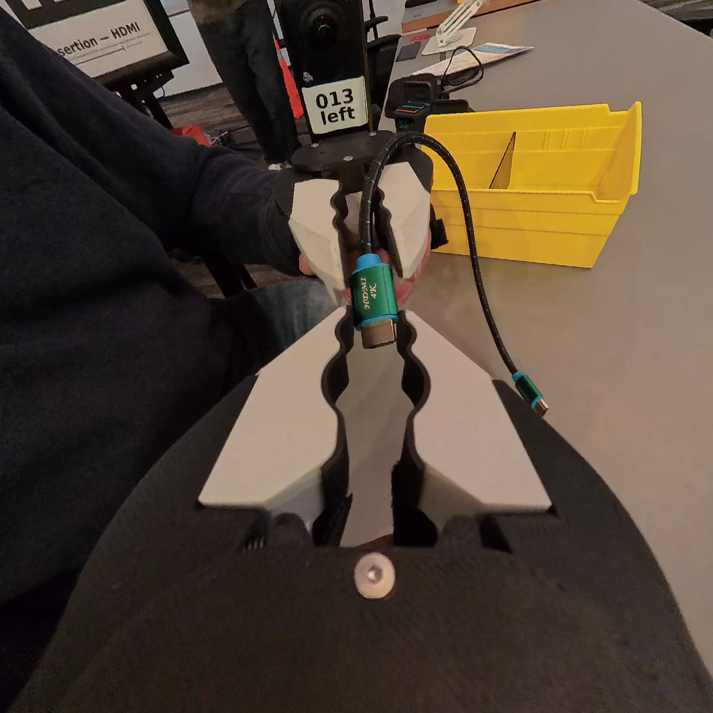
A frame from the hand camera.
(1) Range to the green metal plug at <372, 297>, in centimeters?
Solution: 14.0 centimeters
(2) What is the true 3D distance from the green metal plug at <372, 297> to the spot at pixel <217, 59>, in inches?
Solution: 93.8 inches
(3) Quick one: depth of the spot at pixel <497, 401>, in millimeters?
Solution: 85 millimeters
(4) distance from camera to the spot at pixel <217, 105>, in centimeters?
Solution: 398.2 centimeters
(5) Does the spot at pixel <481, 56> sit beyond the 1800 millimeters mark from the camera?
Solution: No
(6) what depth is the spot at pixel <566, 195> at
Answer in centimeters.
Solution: 32.4 centimeters
